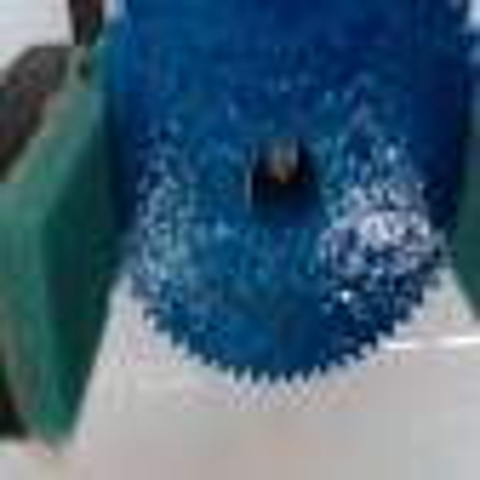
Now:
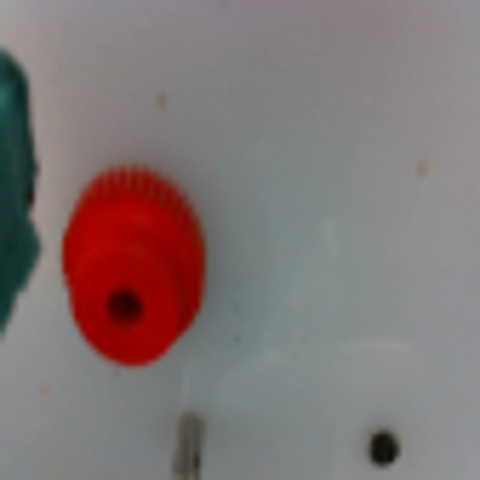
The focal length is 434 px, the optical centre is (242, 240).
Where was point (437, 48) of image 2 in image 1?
out of view
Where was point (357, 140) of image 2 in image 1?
out of view
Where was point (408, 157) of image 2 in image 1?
out of view
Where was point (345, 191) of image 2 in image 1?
out of view
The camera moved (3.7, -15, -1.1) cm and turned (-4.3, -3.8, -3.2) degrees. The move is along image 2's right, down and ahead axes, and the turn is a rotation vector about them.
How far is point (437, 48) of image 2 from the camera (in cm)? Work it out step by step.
In image 1: out of view, so can't triangulate
Estimated depth: about 19.4 cm
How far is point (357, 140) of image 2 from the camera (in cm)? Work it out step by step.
In image 1: out of view, so can't triangulate
Estimated depth: about 20.6 cm
